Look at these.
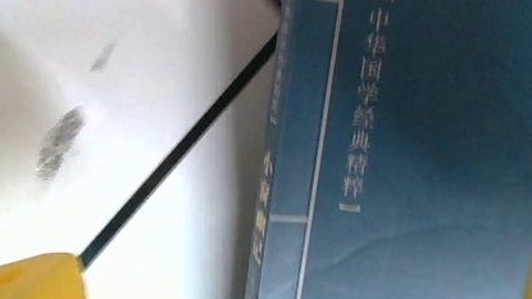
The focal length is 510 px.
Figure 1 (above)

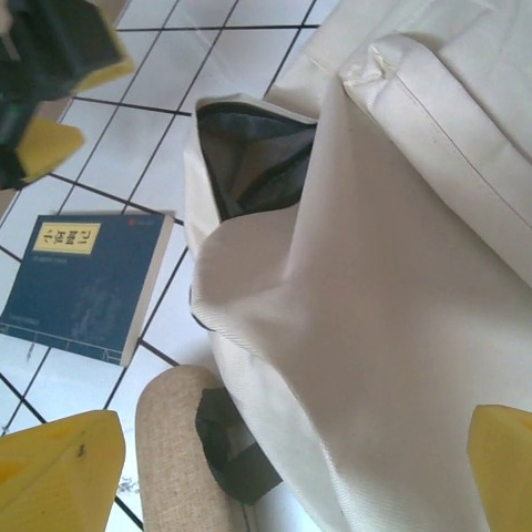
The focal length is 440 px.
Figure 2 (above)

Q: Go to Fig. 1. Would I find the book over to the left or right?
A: right
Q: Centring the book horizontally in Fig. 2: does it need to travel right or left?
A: right
